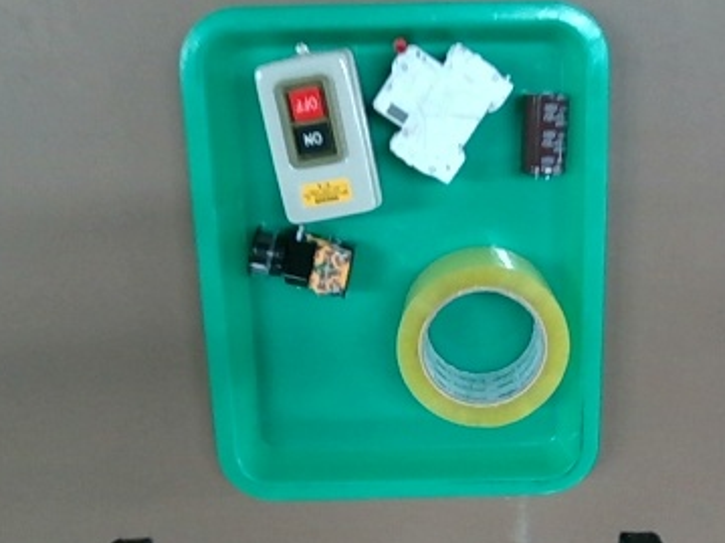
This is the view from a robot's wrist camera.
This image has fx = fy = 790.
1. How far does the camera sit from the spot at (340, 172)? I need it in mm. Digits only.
475
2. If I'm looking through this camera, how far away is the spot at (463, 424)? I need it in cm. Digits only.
56.6
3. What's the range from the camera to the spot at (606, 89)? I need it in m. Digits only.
0.475
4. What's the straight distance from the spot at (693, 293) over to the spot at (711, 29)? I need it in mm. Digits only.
179
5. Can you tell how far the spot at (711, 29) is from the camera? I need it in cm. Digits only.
48.2
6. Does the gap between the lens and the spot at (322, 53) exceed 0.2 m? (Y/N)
Y.
